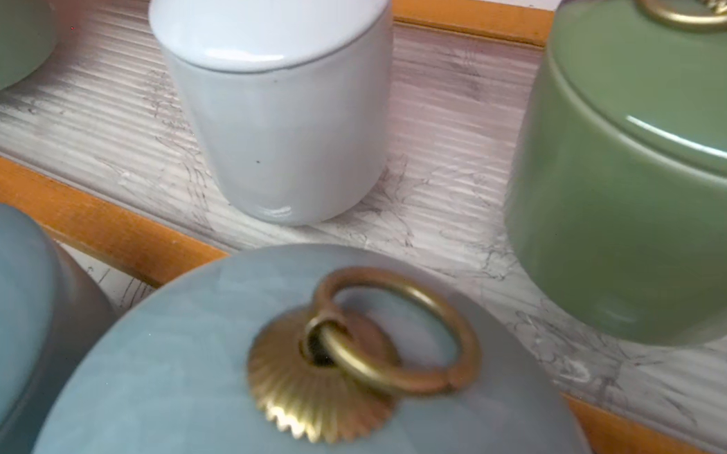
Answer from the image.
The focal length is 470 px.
Q1. What's nearer the camera in this picture, the point at x=616, y=201 or the point at x=88, y=75?
A1. the point at x=616, y=201

Q2. What's farther from the viewpoint: the point at x=498, y=59 or the point at x=636, y=162?
A2. the point at x=498, y=59

Q3. Where along the depth axis is the point at x=485, y=19, counting from the camera, in inches?
A3. 9.6in

Q4. When you look at this picture and think about how far things are from the camera, which would you say is nearer, the point at x=109, y=52 or the point at x=647, y=275?
A4. the point at x=647, y=275

Q5. Please compute the straight-line distance between the point at x=616, y=201 and the point at x=498, y=59. (in inches)
A5. 6.1in

Q6. how far apart the point at x=636, y=162 and the point at x=647, y=275
(in inches)
A6. 1.4in

Q7. What's the length of the vector from the point at x=109, y=52 to the point at x=485, y=19, in inches?
A7. 8.8in

